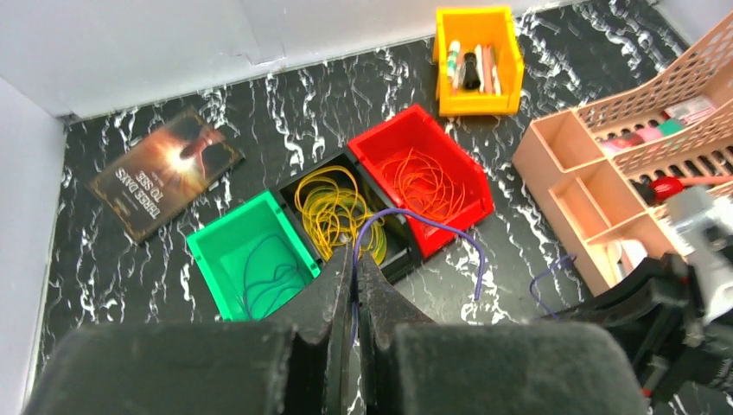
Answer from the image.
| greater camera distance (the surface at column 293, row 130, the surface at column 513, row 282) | The surface at column 293, row 130. |
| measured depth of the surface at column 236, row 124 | 642 millimeters. |
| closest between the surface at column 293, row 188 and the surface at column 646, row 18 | The surface at column 293, row 188. |
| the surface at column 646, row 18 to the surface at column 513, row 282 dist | 582 millimeters. |
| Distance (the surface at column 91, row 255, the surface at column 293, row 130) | 363 millimeters. |
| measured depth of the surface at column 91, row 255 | 555 millimeters. |
